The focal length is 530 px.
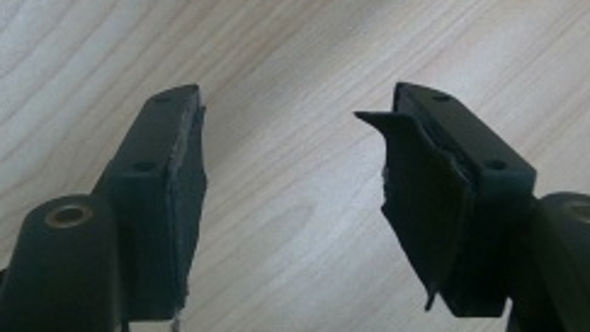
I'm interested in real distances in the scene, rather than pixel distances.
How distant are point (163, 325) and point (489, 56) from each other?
0.148 m

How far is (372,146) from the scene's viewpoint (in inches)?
7.35

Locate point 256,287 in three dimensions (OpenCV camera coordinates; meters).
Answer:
(-0.013, 0.041, 0.179)

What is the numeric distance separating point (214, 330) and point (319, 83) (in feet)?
0.297

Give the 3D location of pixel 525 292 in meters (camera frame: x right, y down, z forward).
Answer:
(0.034, 0.019, 0.081)

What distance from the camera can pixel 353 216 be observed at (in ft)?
0.608

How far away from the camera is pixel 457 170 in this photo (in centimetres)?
8.6

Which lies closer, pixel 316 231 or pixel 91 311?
pixel 91 311

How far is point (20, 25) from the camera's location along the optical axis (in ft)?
0.532

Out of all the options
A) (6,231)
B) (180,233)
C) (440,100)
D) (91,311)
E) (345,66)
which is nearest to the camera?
(91,311)

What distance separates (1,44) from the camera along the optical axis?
6.34 inches

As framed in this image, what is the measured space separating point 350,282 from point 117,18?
0.391ft

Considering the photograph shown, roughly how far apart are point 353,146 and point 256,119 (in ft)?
0.115

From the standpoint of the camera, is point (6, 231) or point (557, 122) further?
point (557, 122)

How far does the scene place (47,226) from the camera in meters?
0.073

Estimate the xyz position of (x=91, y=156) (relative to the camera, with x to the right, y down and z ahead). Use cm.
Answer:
(-6.6, -0.3, 16.7)

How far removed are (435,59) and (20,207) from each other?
0.491ft

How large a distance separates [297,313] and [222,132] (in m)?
0.067

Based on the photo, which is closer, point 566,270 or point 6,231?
point 566,270

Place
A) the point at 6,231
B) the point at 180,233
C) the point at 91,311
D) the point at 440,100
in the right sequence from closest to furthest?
the point at 91,311 → the point at 180,233 → the point at 440,100 → the point at 6,231

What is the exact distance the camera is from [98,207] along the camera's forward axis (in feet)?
0.255

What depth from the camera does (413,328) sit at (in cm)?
19.1

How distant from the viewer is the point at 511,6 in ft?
0.647
